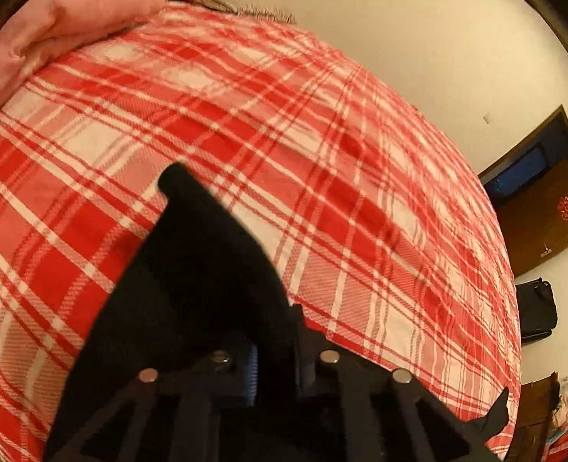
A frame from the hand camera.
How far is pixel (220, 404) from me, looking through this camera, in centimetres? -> Around 5.7 centimetres.
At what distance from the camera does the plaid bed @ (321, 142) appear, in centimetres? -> Roughly 28.7 centimetres.
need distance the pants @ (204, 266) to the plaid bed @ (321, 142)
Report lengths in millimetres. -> Best guess: 231 millimetres.
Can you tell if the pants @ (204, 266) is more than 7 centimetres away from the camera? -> Yes.
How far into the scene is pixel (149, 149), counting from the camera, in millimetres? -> I'd say 164 millimetres.
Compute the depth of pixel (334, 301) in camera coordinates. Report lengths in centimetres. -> I'd estimate 17.8 centimetres.
